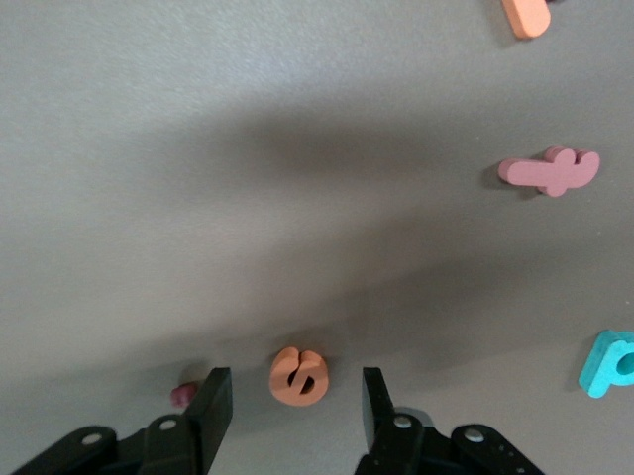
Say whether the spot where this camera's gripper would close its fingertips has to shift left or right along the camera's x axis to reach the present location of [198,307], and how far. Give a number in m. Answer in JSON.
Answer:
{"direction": "left", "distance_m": 0.040}

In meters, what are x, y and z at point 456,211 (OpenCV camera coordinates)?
(0.053, -0.012, 0.148)

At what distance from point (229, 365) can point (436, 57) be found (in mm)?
146

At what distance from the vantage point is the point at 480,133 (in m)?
0.138

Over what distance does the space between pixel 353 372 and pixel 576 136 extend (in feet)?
0.425

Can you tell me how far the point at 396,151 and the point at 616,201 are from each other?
0.091 m

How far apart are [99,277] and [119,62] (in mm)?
81

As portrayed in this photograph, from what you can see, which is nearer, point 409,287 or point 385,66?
point 385,66

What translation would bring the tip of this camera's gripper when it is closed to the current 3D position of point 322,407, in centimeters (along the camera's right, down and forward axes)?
(1.1, 1.5, 1.3)

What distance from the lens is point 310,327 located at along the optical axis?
0.534 ft

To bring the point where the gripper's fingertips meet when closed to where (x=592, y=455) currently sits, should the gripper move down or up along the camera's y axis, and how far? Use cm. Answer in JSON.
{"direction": "down", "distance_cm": 4.7}

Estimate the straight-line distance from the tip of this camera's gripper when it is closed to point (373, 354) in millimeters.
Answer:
37

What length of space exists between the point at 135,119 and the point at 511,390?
19.6cm

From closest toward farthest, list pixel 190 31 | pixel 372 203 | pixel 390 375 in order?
pixel 190 31, pixel 372 203, pixel 390 375

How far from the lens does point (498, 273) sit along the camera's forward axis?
15.8cm

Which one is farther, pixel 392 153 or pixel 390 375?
pixel 390 375

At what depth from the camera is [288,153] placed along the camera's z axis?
13.8 cm

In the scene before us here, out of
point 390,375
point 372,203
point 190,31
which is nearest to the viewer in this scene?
point 190,31

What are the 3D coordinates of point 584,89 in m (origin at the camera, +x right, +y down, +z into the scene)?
(0.094, -0.054, 0.135)

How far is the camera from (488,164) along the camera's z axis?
14.2cm

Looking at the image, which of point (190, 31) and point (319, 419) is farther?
point (319, 419)

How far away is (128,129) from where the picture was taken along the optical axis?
0.133 metres

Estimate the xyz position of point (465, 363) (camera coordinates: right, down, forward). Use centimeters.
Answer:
(6.5, 5.5, 17.2)

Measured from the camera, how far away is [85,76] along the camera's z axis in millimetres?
127

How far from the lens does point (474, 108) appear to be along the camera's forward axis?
13.5 centimetres

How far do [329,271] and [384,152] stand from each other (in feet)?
0.167

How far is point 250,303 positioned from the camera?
15.8 centimetres
